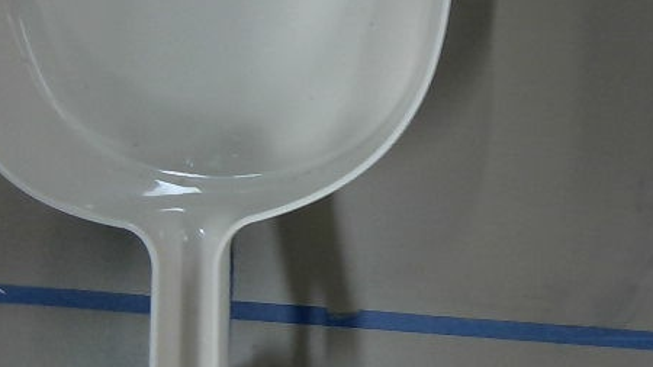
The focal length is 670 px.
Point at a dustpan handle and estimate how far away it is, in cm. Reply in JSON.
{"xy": [189, 315], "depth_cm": 27.3}
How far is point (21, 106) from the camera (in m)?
0.306
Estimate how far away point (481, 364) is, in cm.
34.8
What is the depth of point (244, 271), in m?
0.346
